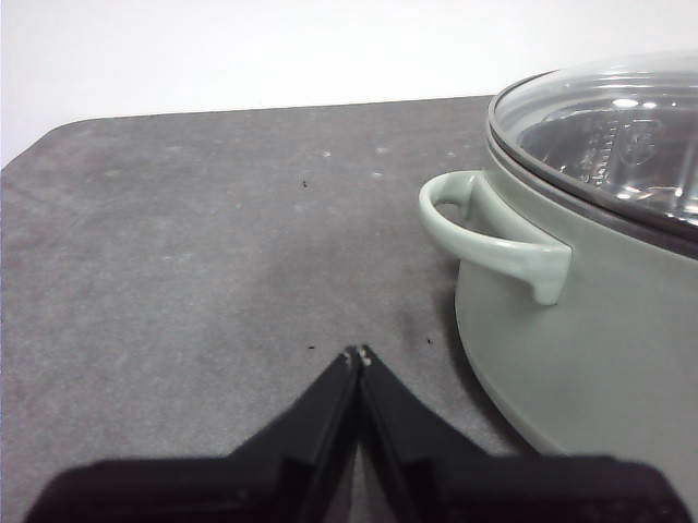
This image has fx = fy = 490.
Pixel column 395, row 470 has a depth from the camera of 3.0 in.
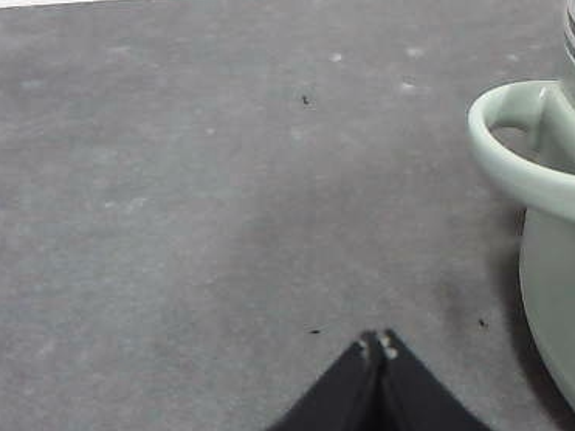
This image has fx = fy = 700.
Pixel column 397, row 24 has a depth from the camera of 24.6 in.
